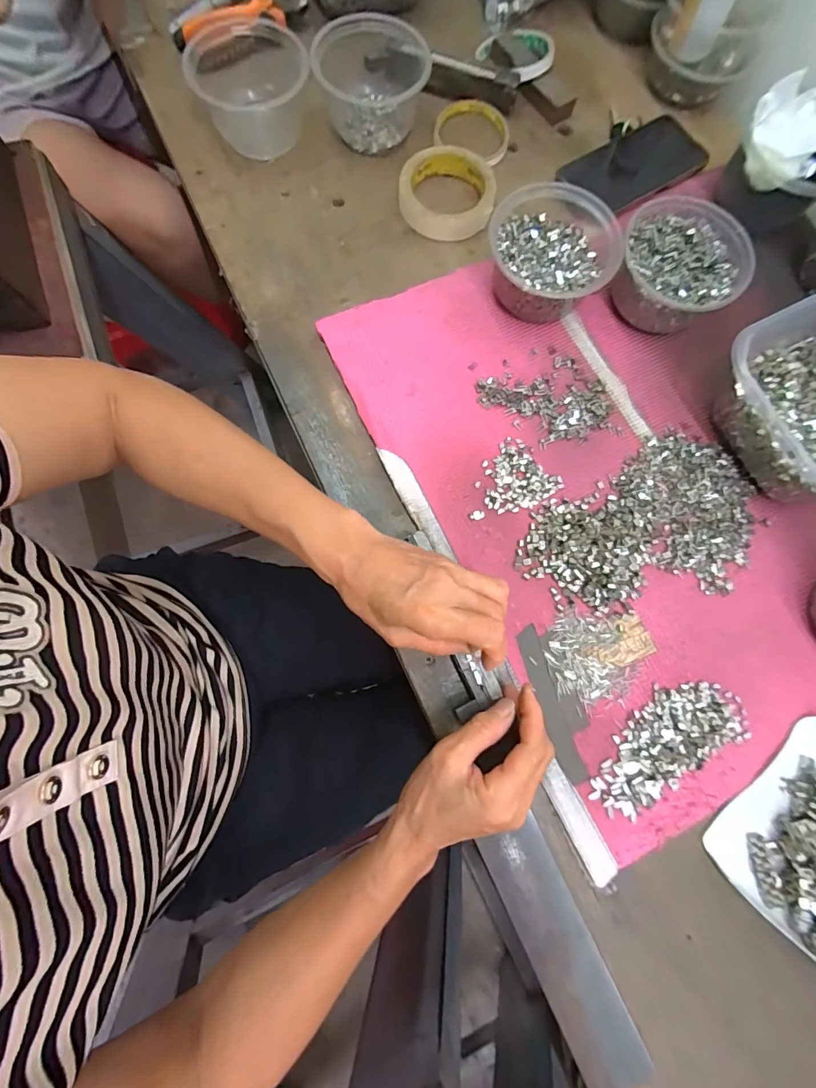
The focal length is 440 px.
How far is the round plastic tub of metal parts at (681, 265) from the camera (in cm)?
41.4
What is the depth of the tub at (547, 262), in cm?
41.4
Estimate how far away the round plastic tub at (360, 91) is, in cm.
45.8
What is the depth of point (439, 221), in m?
0.448
